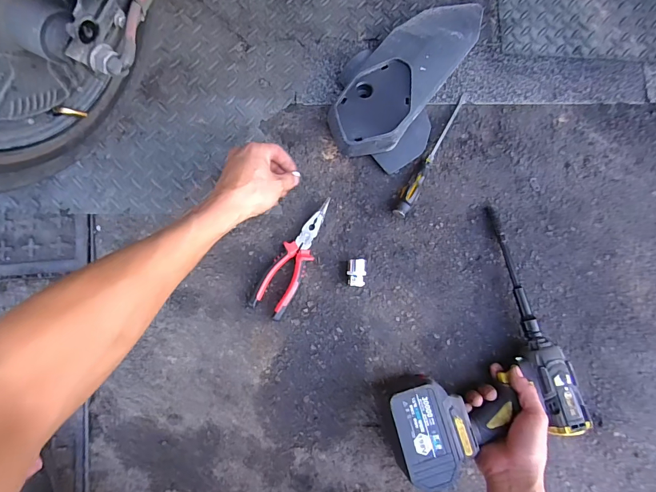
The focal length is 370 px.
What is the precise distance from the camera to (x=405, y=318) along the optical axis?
1.781ft

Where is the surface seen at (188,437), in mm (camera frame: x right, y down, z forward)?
(-195, 268, 525)

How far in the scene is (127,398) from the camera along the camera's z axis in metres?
0.53

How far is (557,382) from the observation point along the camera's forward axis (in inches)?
18.16

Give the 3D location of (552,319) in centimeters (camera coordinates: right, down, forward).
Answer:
(33.4, 10.9, 54.6)

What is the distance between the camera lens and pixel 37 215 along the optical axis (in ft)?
1.88

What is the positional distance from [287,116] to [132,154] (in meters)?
0.25

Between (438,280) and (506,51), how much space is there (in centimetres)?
40.9

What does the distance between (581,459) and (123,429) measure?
0.64 metres

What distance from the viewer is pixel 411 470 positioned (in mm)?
430

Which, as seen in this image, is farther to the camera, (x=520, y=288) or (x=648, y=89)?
(x=648, y=89)

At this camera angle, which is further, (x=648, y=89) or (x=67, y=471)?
(x=648, y=89)

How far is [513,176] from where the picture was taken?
0.59 meters

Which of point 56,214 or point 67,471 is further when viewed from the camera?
point 56,214

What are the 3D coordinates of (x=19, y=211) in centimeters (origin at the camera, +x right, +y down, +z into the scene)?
(-46.9, -5.3, 57.2)

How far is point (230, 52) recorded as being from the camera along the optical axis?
23.41 inches

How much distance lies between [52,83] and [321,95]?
0.35m

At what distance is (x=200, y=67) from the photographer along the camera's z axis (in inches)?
23.25

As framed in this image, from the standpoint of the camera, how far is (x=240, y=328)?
1.779 ft

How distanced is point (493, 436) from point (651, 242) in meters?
0.40

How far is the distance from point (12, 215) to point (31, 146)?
208 millimetres
